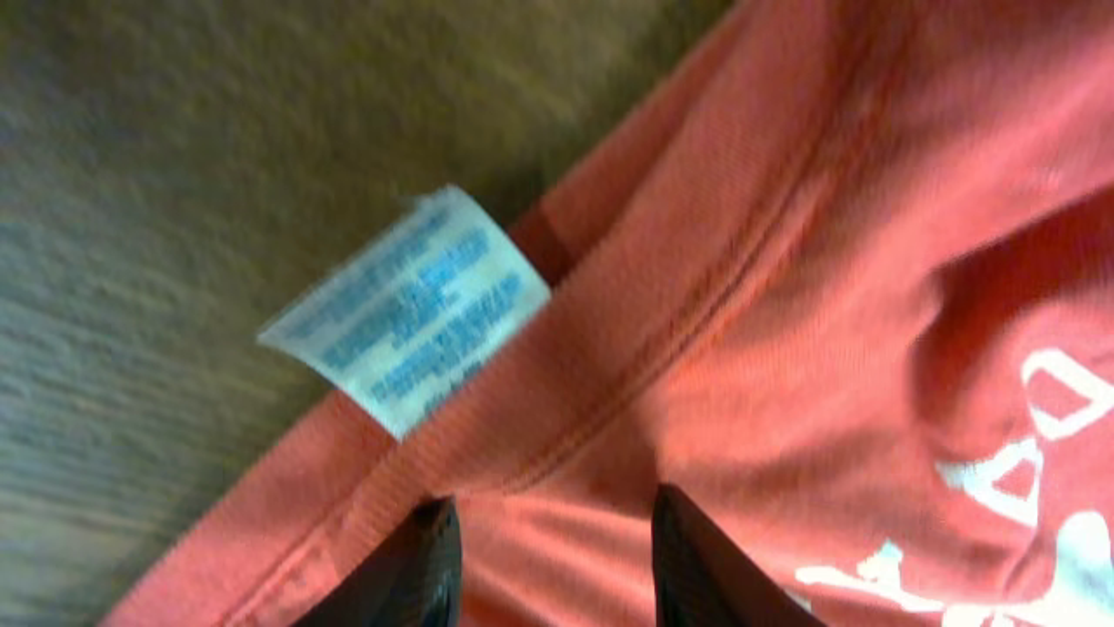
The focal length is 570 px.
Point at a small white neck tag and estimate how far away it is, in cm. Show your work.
Pixel: (408, 319)
Edges: (334, 383), (500, 231)
Span in the image = √((500 - 334)² + (383 - 231)²) = 225 px
Physical span ≈ 3.4 cm
Depth = focal length × physical span / span in the image = 570 × 3.4 / 225 = 8.6 cm
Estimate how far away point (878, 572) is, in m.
0.14
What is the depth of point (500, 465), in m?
0.10
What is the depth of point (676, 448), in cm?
10.8
